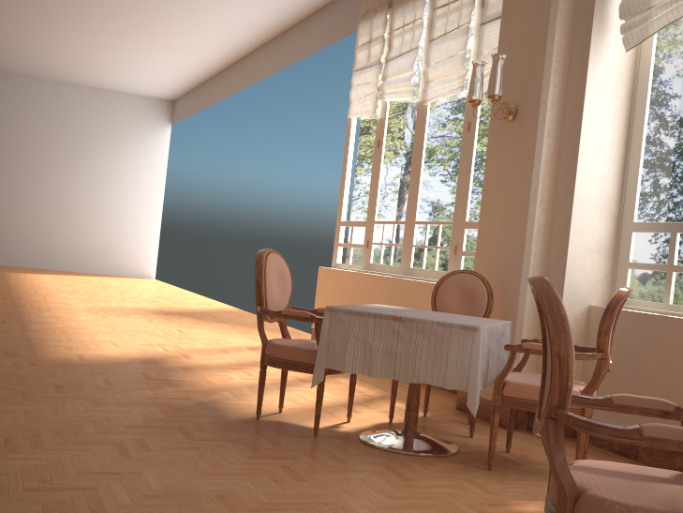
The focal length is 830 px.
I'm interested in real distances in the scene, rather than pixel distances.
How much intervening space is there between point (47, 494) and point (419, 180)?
5.09 meters

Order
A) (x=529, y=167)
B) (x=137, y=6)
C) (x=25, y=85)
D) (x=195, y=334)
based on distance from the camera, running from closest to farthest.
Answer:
(x=529, y=167) → (x=195, y=334) → (x=137, y=6) → (x=25, y=85)

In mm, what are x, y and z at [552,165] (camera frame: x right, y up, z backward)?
(1274, 549, -5059)

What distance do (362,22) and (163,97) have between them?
10.2m

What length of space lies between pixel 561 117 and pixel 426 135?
7.85 feet

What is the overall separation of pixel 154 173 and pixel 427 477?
1565 centimetres

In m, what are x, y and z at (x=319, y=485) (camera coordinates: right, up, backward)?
(-0.09, -0.92, -3.34)

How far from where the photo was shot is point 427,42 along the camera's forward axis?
7.52m

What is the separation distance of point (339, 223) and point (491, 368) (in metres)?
4.97

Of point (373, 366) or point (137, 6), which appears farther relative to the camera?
point (137, 6)

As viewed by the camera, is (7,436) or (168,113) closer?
(7,436)

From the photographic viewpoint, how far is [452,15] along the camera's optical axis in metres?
7.08

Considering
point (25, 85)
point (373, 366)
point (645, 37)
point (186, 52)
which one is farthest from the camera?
point (25, 85)

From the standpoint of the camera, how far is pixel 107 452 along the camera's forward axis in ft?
11.4

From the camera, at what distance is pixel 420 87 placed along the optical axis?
756 cm

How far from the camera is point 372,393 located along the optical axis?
19.1ft

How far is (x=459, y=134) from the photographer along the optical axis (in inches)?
270

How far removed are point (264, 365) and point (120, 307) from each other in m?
6.44

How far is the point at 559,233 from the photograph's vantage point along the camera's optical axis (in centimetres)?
499

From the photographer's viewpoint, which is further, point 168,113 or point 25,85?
point 168,113

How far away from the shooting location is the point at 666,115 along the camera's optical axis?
4.79 metres

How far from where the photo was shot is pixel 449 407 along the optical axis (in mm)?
5593

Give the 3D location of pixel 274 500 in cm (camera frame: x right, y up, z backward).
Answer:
(-25, -90, -307)
